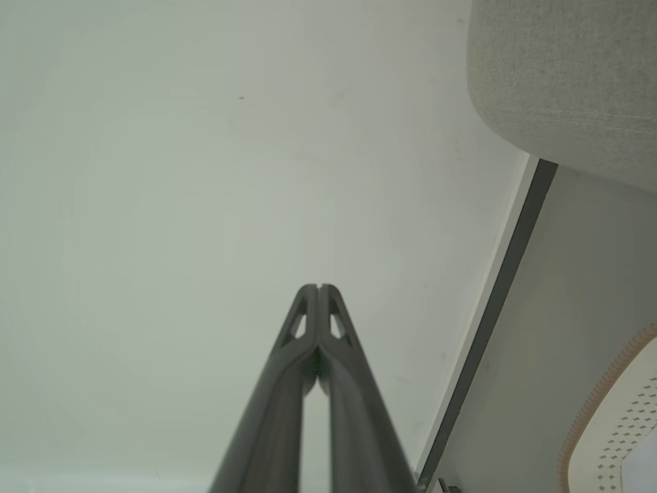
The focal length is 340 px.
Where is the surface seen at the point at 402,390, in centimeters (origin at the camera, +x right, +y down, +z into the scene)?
(19.7, 38.7, 86.9)

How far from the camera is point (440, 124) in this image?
612 mm

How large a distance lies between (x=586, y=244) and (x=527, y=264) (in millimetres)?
146

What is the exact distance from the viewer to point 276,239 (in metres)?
0.669

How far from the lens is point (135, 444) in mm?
865

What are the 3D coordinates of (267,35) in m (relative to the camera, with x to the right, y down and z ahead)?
(-0.096, -0.327, 0.537)

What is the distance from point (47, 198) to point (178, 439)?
2.255 ft

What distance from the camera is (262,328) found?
748mm

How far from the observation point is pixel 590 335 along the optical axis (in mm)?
544

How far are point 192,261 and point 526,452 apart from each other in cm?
79.4

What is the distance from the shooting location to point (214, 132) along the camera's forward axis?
58.4 centimetres

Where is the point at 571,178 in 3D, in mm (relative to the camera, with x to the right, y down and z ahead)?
(447, -126, 620)

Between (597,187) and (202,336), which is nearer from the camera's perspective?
(597,187)

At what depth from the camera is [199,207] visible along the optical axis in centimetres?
63.1

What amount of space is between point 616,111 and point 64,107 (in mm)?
712

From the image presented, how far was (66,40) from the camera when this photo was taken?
509 millimetres

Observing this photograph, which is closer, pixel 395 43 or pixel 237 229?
pixel 395 43

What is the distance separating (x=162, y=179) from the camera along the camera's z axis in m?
0.605

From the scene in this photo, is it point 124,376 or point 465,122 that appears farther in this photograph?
point 124,376

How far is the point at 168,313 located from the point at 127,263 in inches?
5.31

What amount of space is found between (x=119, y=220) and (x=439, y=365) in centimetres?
80.1

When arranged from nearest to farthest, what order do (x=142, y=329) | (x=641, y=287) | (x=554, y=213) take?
1. (x=641, y=287)
2. (x=554, y=213)
3. (x=142, y=329)

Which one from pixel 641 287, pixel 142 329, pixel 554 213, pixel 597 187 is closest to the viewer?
pixel 641 287
